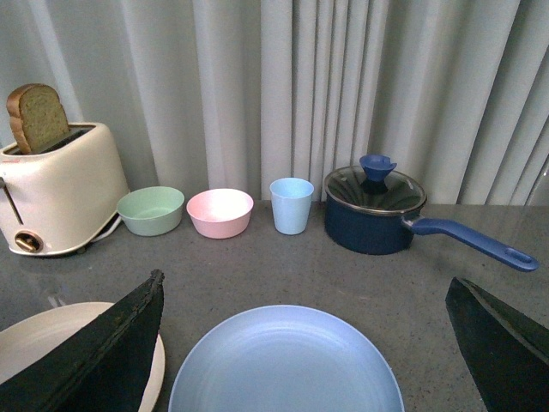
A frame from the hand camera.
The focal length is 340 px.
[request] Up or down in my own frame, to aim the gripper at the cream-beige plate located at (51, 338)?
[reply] down
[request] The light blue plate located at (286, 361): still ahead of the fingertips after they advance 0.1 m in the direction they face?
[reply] yes
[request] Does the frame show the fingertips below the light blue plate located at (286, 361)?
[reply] no
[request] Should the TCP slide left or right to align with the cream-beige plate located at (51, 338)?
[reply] left
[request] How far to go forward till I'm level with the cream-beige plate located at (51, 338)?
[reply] 193 mm
